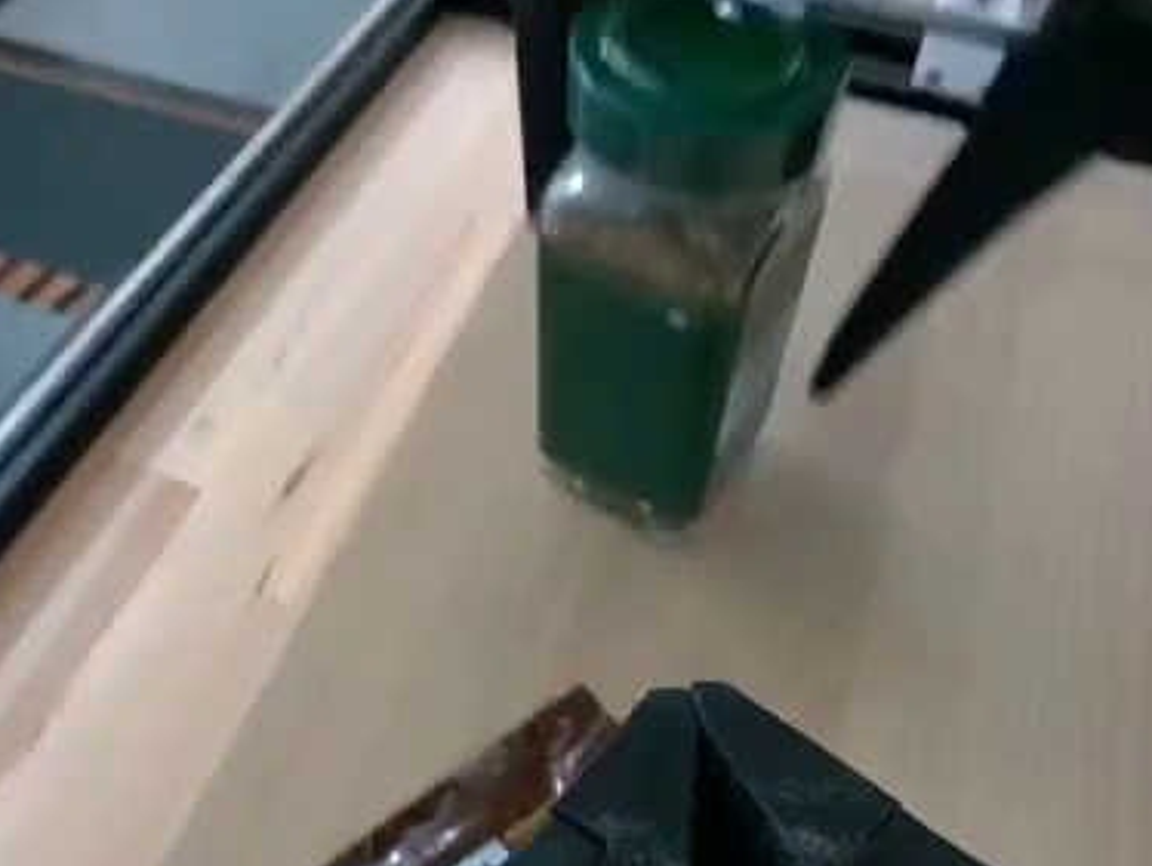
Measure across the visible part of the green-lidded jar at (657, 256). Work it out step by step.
True size: about 5.1 cm
Edge pixels: (539, 236), (803, 282)
Size in pixels = sqrt((803 - 539)^2 + (282 - 236)^2) = 268 px
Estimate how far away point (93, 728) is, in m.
0.357
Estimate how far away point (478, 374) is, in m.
0.260
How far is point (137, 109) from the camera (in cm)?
183.1
